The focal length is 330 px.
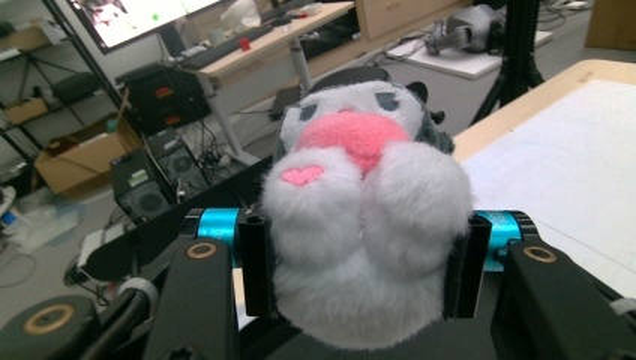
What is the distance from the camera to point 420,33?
2814mm

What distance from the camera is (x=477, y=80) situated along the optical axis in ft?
6.448

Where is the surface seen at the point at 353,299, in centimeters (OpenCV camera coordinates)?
(0.7, 2.4, 6.4)

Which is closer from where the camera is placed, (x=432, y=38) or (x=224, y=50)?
(x=224, y=50)

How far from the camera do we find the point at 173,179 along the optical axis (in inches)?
59.76

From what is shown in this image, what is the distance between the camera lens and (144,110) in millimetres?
2420

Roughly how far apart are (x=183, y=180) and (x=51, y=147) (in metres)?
1.224

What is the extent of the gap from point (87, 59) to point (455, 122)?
2384mm

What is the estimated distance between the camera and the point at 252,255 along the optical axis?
3.11 inches

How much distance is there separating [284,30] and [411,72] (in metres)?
1.194

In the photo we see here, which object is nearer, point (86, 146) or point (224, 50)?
point (224, 50)

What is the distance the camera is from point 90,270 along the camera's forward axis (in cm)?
18.0

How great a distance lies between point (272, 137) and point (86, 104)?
1.567m

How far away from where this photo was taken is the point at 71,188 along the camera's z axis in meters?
2.050

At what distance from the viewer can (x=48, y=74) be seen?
7.860 ft

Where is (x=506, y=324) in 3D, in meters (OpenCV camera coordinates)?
(0.042, 0.033, 0.072)

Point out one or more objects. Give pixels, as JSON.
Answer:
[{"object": "plush toy", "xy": [363, 225]}]

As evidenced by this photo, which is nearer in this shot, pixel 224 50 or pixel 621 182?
pixel 621 182
